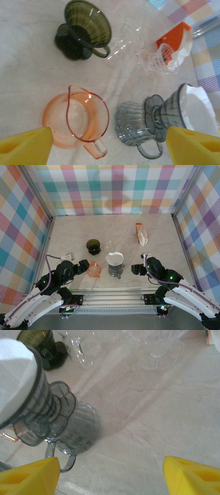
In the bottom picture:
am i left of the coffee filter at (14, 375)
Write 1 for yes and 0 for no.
0
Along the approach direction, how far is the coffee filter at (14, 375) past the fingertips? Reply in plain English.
The coffee filter at (14, 375) lies ahead of the gripper tips, along the gripper axis, by 50 mm.
